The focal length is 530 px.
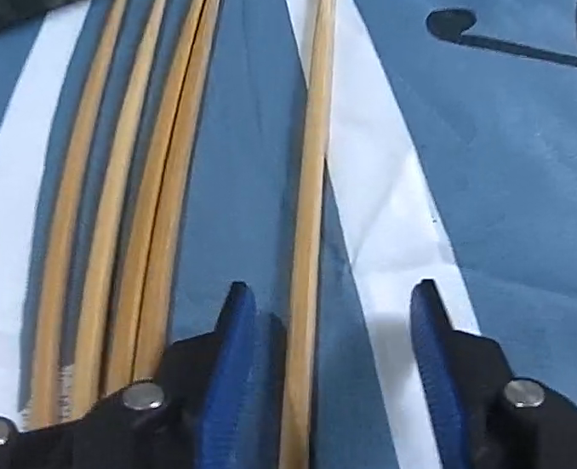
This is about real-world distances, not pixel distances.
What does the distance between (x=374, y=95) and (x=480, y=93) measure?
0.04 m

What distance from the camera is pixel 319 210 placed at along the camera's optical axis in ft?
0.50

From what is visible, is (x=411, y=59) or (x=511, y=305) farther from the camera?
(x=411, y=59)

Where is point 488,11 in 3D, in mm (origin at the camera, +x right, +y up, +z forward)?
(83, 92, 192)

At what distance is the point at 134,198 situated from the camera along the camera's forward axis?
170mm

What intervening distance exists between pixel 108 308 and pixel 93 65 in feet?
0.37

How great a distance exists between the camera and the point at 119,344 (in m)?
0.14

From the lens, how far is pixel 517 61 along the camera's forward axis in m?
0.17

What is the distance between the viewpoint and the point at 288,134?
0.564ft

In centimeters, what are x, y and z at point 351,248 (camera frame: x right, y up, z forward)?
(1.8, -0.4, 14.6)

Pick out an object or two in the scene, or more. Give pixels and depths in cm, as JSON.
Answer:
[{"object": "single chopstick", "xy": [311, 228], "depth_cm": 14.8}]

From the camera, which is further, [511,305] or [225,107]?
[225,107]

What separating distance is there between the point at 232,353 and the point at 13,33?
24.5 centimetres

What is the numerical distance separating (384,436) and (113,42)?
19.4cm

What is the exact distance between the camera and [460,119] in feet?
0.53

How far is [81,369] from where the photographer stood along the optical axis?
0.447 ft

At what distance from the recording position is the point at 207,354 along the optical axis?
0.316 feet

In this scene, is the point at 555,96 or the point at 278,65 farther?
the point at 278,65
